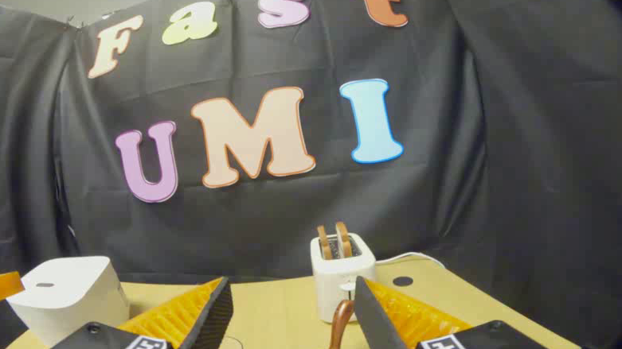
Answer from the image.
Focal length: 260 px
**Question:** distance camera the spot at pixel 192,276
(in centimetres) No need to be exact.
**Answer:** approximately 77 cm

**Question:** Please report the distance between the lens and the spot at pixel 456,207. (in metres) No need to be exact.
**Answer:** approximately 0.79 m

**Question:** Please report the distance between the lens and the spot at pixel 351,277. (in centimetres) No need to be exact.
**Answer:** approximately 44 cm

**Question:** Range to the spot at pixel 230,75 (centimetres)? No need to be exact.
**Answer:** approximately 79 cm

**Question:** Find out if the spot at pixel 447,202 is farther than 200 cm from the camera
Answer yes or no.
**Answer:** no

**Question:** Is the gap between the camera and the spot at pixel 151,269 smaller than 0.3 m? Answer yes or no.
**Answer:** no

